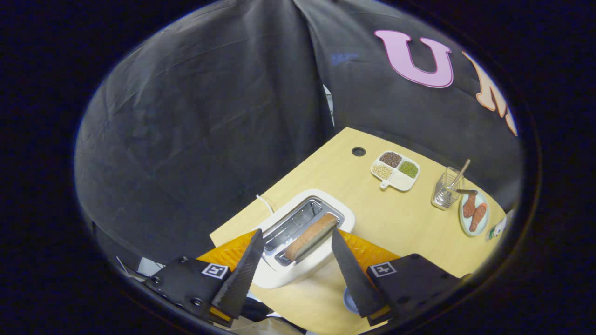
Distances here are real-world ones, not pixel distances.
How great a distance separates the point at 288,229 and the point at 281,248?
3.6cm

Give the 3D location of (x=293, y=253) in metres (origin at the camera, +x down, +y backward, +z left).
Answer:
(0.106, -0.154, 0.010)

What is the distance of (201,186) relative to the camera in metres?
0.530

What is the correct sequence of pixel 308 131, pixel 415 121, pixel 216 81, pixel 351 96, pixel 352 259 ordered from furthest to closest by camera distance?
pixel 308 131
pixel 351 96
pixel 415 121
pixel 216 81
pixel 352 259

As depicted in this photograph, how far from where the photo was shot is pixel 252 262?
0.314 feet

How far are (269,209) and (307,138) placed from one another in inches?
17.00

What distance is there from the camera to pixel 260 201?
466 millimetres

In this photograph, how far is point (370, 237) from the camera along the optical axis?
31.6cm

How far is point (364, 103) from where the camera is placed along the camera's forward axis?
1.793 feet

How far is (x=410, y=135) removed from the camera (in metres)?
0.510

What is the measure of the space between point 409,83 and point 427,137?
260 millimetres

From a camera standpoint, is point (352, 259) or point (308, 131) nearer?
point (352, 259)

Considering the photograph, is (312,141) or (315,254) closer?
(315,254)

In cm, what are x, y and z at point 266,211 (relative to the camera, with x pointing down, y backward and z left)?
(12.9, -43.1, 10.6)

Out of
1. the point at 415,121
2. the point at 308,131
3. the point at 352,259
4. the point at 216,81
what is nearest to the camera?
the point at 352,259

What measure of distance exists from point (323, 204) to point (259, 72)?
53.8 cm

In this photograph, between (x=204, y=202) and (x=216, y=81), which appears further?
(x=204, y=202)

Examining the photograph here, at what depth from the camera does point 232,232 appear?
39.5 centimetres

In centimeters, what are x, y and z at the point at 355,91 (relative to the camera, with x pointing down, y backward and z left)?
(-39.7, -53.2, -22.5)

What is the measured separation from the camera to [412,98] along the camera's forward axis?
1.253ft

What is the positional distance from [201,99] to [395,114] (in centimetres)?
71.9

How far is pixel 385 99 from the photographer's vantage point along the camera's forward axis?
1.545 ft

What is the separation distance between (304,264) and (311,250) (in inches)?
1.02
